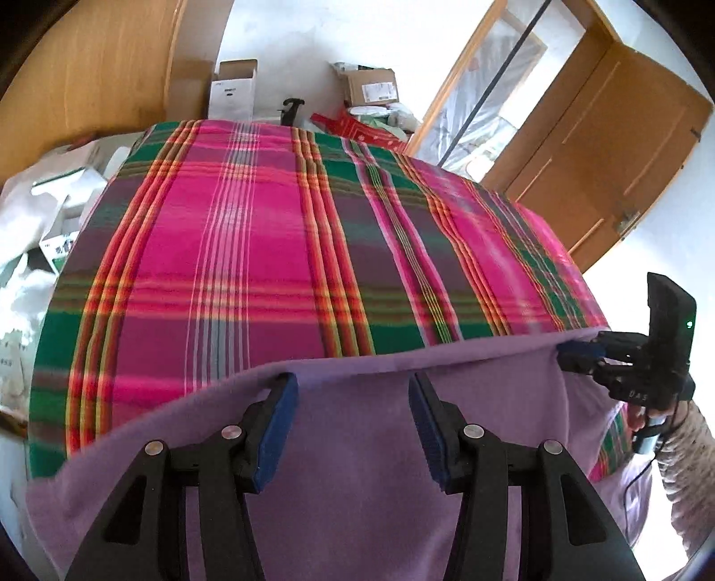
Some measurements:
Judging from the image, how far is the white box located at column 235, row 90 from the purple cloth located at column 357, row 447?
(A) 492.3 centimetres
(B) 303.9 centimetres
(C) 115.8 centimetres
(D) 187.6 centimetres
(C)
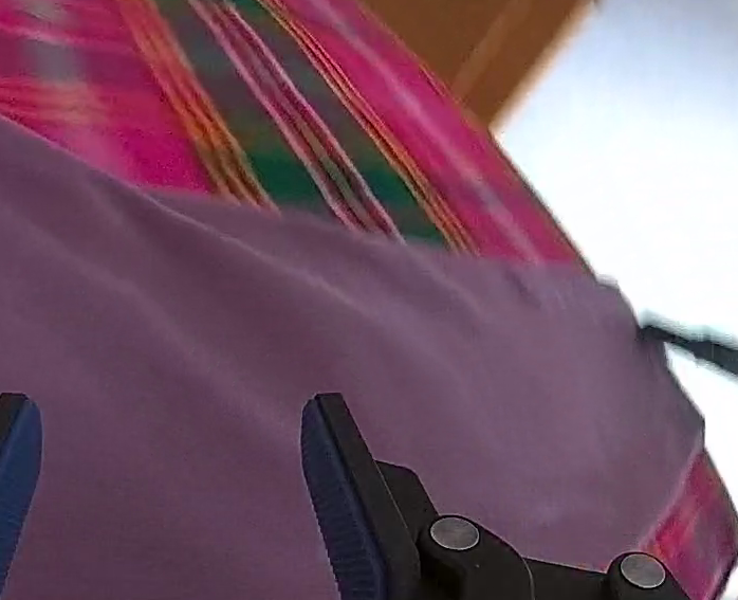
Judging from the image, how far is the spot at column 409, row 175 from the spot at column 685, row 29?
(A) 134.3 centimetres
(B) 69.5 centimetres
(A)
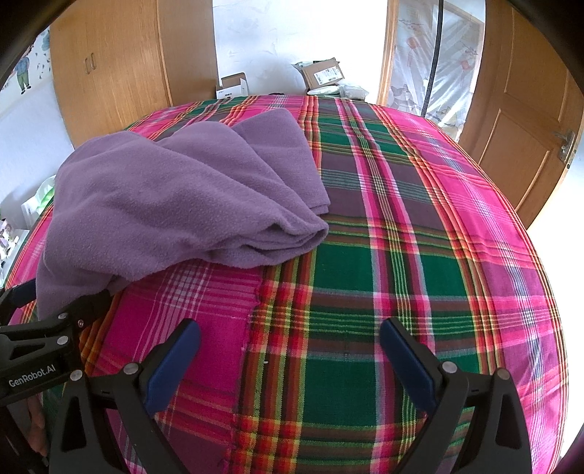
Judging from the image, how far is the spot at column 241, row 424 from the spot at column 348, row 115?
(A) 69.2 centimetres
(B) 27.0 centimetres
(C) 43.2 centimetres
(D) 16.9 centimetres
(C)
